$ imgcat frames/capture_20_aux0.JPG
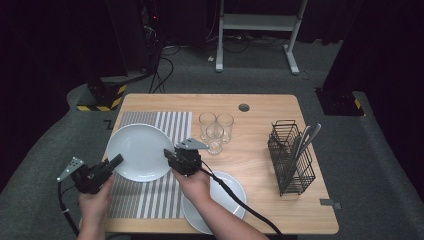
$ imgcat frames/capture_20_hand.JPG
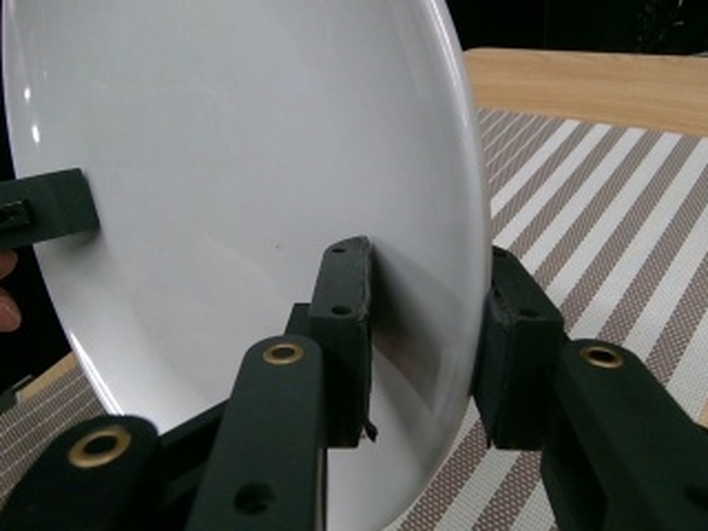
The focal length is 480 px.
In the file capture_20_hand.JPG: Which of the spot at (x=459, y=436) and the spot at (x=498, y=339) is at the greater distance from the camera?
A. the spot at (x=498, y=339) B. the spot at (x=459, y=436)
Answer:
B
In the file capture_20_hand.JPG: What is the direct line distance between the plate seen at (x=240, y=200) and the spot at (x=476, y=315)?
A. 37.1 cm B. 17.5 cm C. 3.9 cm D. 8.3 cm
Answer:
D
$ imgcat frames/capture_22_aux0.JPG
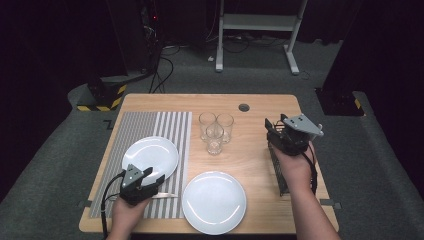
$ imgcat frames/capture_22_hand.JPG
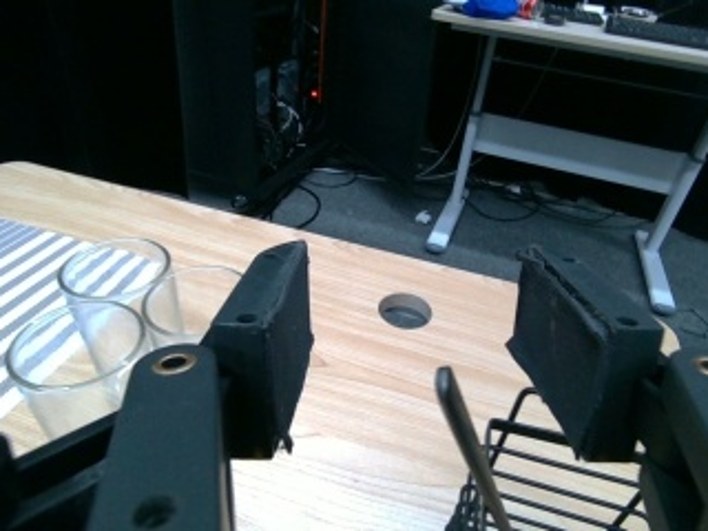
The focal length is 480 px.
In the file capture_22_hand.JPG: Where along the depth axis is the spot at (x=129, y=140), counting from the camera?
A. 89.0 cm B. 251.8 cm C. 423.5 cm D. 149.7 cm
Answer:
D
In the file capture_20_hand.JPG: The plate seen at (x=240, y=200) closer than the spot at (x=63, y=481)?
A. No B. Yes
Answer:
A
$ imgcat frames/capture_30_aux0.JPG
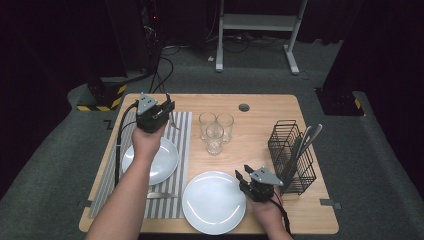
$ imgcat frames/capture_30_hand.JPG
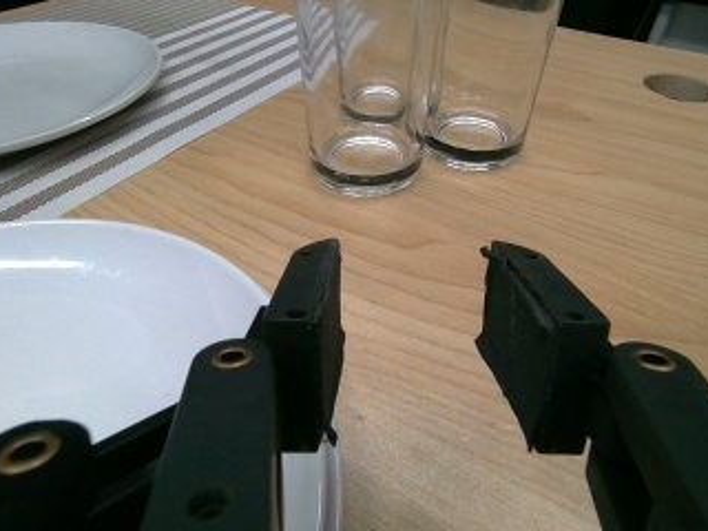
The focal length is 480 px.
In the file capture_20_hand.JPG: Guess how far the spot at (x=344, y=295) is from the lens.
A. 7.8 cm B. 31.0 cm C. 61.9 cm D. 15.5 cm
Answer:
A
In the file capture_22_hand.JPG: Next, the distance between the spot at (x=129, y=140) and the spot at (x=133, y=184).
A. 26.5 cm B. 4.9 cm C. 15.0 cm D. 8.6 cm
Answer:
C
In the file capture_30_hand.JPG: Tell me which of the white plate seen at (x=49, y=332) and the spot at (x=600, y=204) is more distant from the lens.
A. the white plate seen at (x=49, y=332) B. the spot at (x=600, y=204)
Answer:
B
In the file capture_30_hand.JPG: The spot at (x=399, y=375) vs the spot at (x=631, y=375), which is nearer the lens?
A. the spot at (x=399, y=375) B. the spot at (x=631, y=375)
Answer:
B
